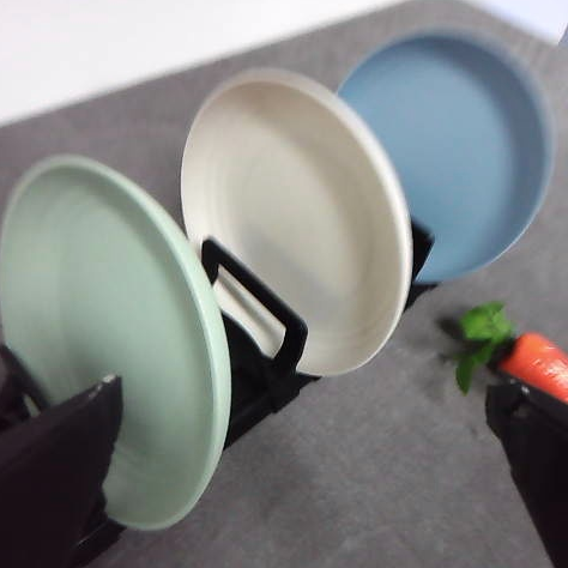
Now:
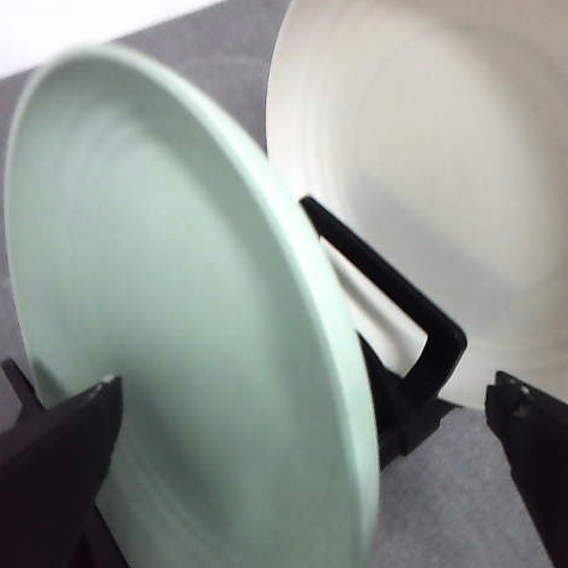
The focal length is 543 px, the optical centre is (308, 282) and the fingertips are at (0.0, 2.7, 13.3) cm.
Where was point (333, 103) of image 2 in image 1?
[227, 177]
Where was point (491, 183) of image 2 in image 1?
[322, 233]
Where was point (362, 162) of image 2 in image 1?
[247, 215]
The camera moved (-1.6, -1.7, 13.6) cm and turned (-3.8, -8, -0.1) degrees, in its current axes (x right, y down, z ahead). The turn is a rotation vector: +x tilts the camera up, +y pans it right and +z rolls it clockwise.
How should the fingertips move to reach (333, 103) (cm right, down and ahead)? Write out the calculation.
Match in image 1: (227, 177)
Lens distortion: small
Without the rotation = (227, 177) rotated by (3.8, 8, 0.1) degrees = (303, 140)
Parallax in y = 140 − 103 = 37 px
Pixels from centre = 140 − 282 = -142 px
Depth = (focal length × move down − pixels from centre × move ahead) / parallax = (543 × (-1.7) − (-142) × 13.6) / 37 = (-923.1 − (-1931.2)) / 37 = 1008.1 / 37 = 27.2 cm
Right of the camera = (x − centre x) × depth / focal length = (333 − 308) × 27.2 / 543 = 1.3 cm
Down from the camera = (y − centre y) × depth / focal length = (103 − 282) × 27.2 / 543 = -9.0 cm
From the fingertips = (right, down, depth) − fingertips = (1.3, -9.0, 27.2) − (0.0, 2.7, 13.3) = (1.3, -11.7, 13.9) cm
If I closed now, would that point be between the fingertips? no
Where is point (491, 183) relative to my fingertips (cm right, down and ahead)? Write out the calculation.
Match in image 1: (322, 233)
Lens distortion: small
Without the rotation = (322, 233) rotated by (3.8, 8, 0.1) degrees = (399, 196)
Parallax in x = 399 − 491 = -92 px
Pixels from centre = 399 − 308 = 91 px
Depth = (focal length × move right − pixels from centre × move ahead) / parallax = (543 × (-1.6) − 91 × 13.6) / (-92) = (-868.8 − 1237.6) / (-92) = -2106.4 / (-92) = 22.9 cm
Right of the camera = (x − centre x) × depth / focal length = (491 − 308) × 22.9 / 543 = 7.7 cm
Down from the camera = (y − centre y) × depth / focal length = (183 − 282) × 22.9 / 543 = -4.2 cm
From the fingertips = (right, down, depth) − fingertips = (7.7, -4.2, 22.9) − (0.0, 2.7, 13.3) = (7.7, -6.9, 9.6) cm
If I closed now, would that point be between the fingertips? no
